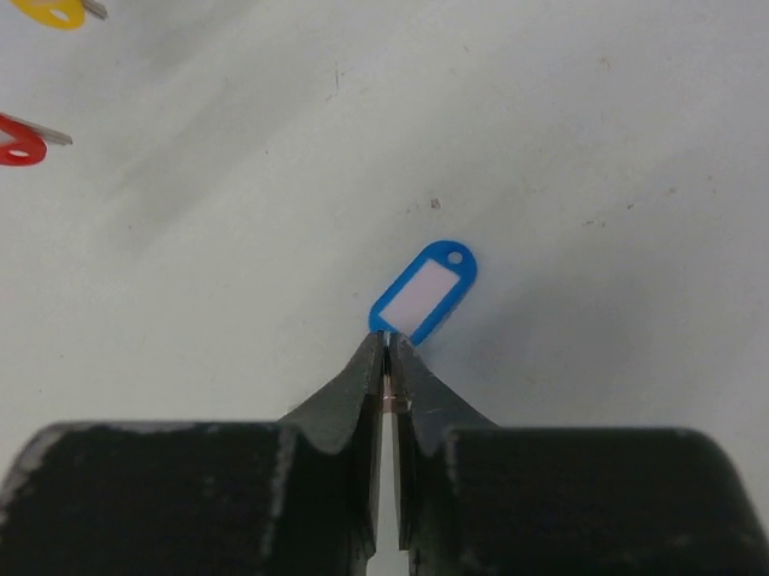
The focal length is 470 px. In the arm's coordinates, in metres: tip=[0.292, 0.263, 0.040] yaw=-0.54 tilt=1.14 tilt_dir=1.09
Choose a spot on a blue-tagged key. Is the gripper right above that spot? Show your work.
Blue-tagged key: pixel (436, 281)
Going straight down, the gripper lands at: (396, 353)
Error right in the picture ≈ 0.015 m
Error up in the picture ≈ 0.027 m
Picture right, in the arm's axes = (cos(yaw), sin(yaw)) = (cos(-0.54), sin(-0.54)) = (0.858, -0.514)
Picture up, in the arm's axes = (-sin(yaw), cos(yaw)) = (0.514, 0.858)
Move = error right × picture right + error up × picture up = 0.015 × (0.858, -0.514) + 0.027 × (0.514, 0.858) = (0.027, 0.015) m
New position = tip + move = (0.292, 0.263) + (0.027, 0.015) = (0.319, 0.278) m
Distance to move = √(0.027² + 0.015²) = 0.031 m
Lined up (within 0.02 m)? 0.031 ≥ 0.02, so no
